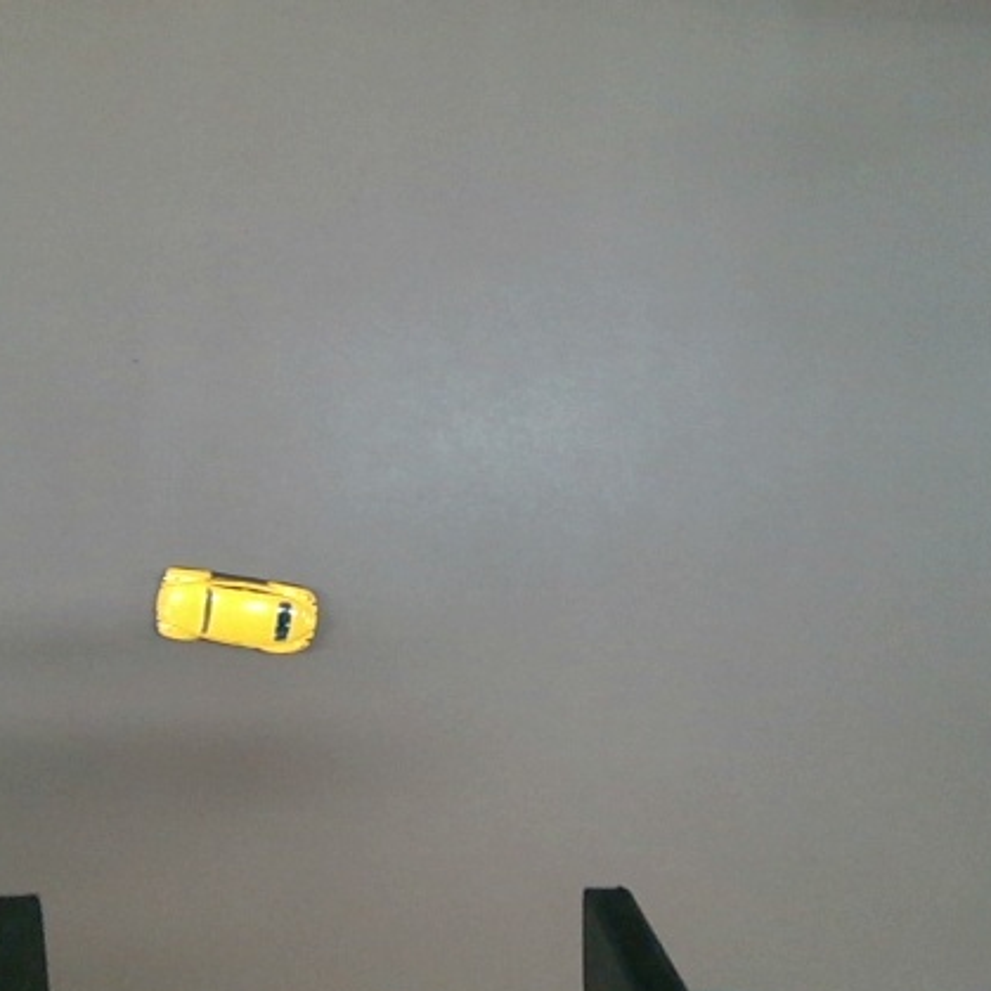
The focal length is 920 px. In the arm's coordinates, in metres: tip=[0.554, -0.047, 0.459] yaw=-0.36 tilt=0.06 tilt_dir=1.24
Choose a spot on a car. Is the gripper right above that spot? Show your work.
Car: at (235, 616)
Spot straight below the gripper: (356, 621)
Error right in the picture: about -0.076 m
Error up in the picture: about 0.009 m
Picture right, in the arm's axes = (cos(yaw), sin(yaw)) = (cos(-0.36), sin(-0.36)) = (0.936, -0.352)
Picture up, in the arm's axes = (-sin(yaw), cos(yaw)) = (0.352, 0.936)
Move = error right * picture right + error up * picture up = -0.076 * (0.936, -0.352) + 0.009 * (0.352, 0.936) = (-0.068, 0.035) m
Goal = tip + move = (0.554, -0.047) + (-0.068, 0.035) = (0.486, -0.012) m
Distance to move = sqrt((-0.068)^2 + 0.035^2) = 0.076 m
Lined up (within 0.02 m)? 0.076 >= 0.02, so no
